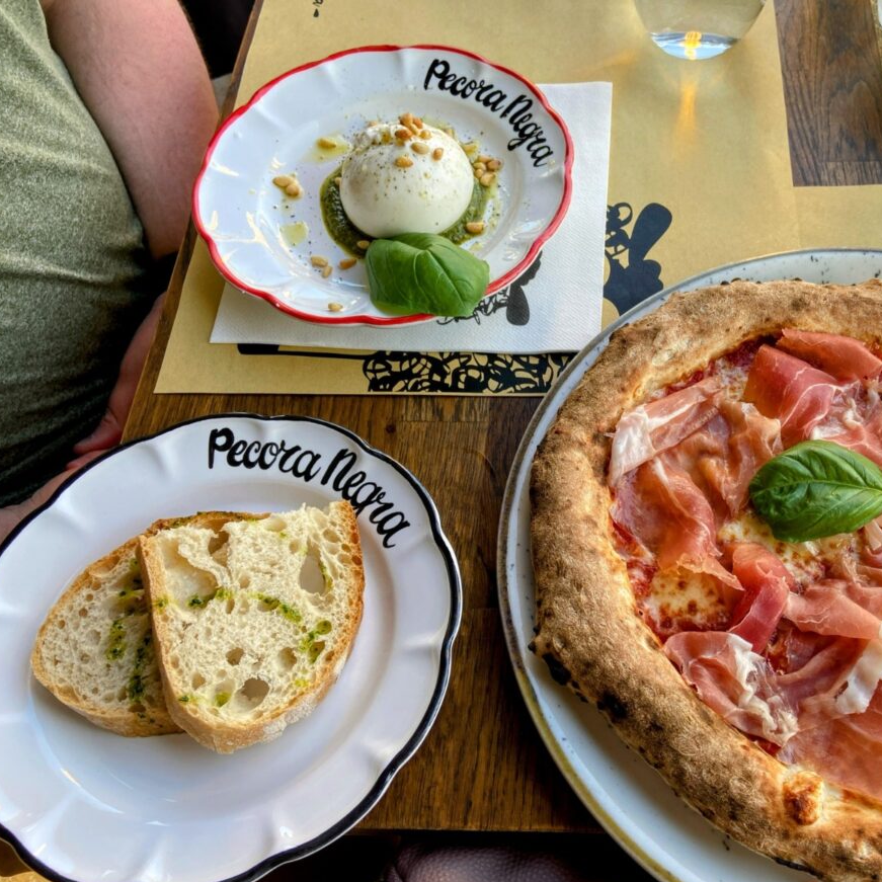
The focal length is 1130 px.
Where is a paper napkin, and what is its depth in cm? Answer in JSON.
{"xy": [517, 305], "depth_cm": 59.1}
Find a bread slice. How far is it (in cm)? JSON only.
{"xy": [254, 620], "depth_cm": 47.3}
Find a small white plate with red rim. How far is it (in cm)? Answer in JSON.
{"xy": [341, 110], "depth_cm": 64.9}
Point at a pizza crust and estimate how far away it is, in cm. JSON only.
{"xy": [740, 766], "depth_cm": 42.4}
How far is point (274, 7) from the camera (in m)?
0.74
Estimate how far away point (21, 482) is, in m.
0.63
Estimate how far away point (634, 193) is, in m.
0.64
